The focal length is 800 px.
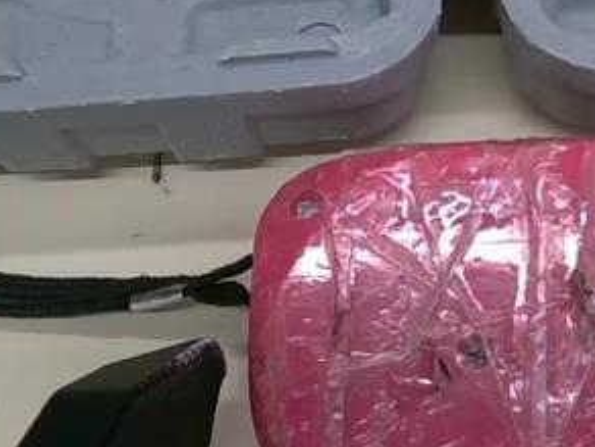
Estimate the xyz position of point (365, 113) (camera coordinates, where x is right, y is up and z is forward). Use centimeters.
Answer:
(1.0, 1.5, 11.1)

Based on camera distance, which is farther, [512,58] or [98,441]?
[512,58]

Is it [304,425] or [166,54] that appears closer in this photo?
[304,425]

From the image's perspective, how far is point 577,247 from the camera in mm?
90

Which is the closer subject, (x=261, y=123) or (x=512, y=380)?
(x=512, y=380)

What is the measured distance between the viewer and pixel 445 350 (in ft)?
0.288

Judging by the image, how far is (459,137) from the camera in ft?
0.397

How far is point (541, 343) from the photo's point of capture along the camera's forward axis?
0.086 metres

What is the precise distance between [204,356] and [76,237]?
0.114 feet

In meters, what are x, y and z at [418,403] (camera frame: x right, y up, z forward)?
(0.013, -0.020, 0.086)

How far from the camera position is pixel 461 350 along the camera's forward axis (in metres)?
0.087

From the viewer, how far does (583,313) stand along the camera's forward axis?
8.7cm

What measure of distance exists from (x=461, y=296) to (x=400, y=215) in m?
0.013

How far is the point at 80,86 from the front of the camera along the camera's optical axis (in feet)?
0.359

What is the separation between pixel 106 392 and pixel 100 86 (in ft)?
0.153

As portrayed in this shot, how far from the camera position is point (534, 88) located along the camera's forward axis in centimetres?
11.1

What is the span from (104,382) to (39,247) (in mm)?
49

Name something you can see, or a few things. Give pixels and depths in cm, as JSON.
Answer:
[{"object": "pink tape measure", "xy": [481, 348], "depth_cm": 8.7}]
